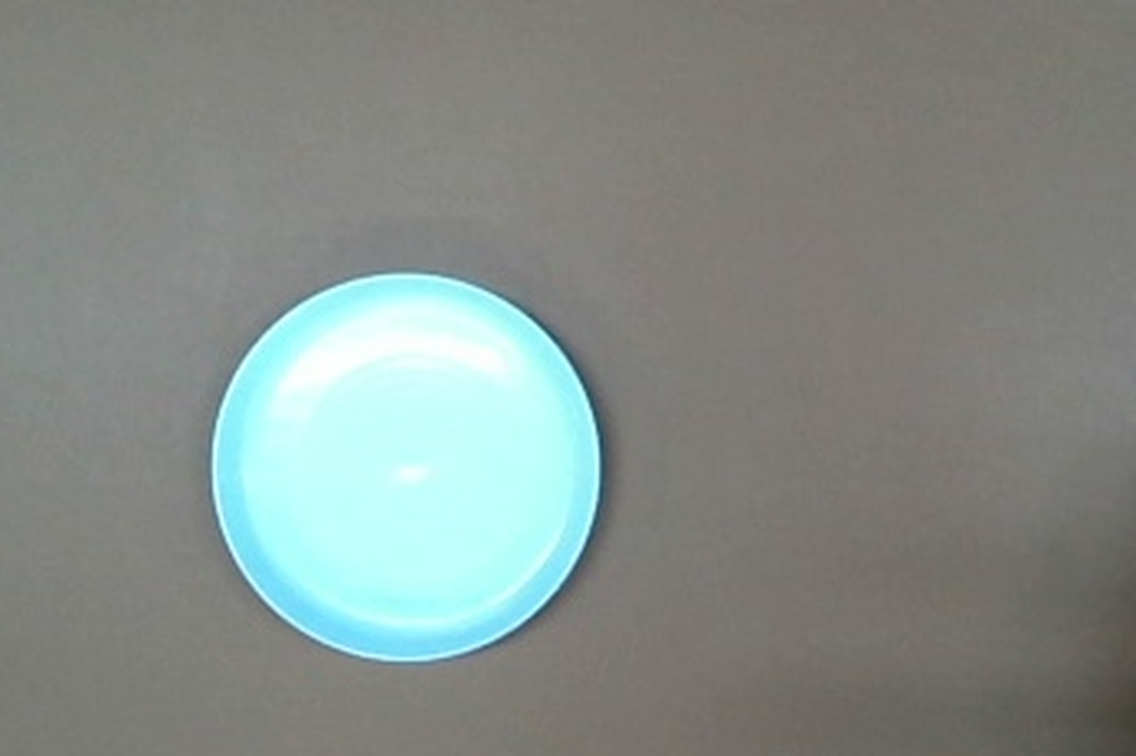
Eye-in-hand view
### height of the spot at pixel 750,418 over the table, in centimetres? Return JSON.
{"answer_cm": 0.0}

